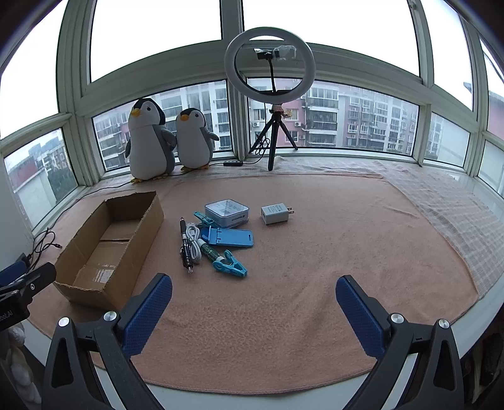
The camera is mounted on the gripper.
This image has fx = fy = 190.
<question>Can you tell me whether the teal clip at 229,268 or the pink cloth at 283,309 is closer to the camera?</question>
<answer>the pink cloth</answer>
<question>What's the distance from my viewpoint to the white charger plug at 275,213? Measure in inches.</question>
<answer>around 14.5in</answer>
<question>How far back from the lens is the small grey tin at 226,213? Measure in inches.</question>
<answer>around 13.9in</answer>
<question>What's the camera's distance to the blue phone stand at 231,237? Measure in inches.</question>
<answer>around 13.1in</answer>
